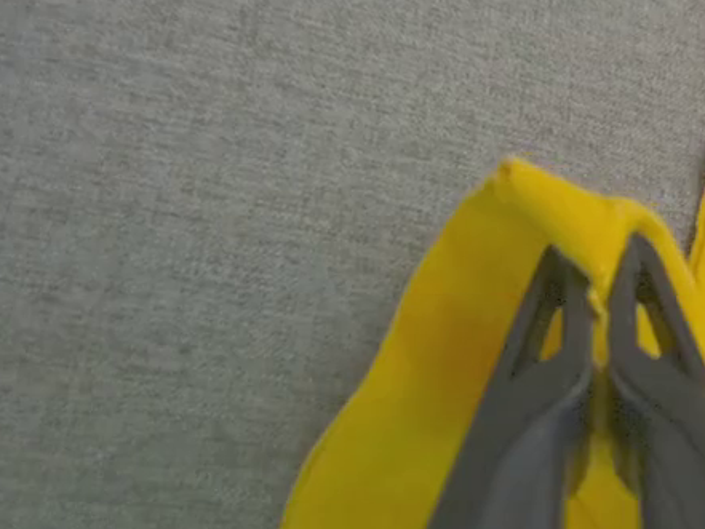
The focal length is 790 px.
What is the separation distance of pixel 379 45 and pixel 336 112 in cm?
1.7

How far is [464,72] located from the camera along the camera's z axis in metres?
0.156

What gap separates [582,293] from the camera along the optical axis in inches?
3.50

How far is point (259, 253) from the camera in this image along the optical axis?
0.473ft

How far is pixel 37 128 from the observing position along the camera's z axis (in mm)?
143

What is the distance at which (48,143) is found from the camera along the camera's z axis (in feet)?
0.468

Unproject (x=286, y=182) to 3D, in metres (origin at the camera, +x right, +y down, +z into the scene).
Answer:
(-0.011, -0.015, 0.147)

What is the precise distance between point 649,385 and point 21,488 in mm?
100

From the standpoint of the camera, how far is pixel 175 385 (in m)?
0.139

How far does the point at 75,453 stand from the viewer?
0.445ft

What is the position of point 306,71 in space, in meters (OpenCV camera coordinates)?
(-0.008, -0.037, 0.151)

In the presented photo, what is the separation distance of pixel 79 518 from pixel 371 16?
99mm

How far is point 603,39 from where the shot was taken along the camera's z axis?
16.2 centimetres

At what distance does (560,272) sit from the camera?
0.095 metres

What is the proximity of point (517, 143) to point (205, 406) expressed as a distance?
74mm

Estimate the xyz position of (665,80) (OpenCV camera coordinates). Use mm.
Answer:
(69, -42, 163)
